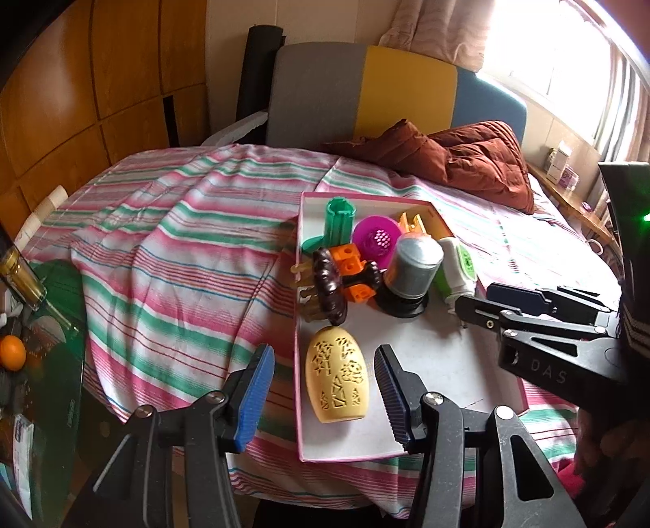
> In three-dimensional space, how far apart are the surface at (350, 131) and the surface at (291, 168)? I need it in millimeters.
about 628 millimeters
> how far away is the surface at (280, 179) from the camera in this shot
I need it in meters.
about 0.397 meters
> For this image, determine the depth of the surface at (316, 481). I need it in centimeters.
about 13.6 centimeters
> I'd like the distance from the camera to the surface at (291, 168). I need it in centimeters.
about 42.2 centimeters
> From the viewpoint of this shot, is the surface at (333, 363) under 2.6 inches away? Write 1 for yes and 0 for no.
0
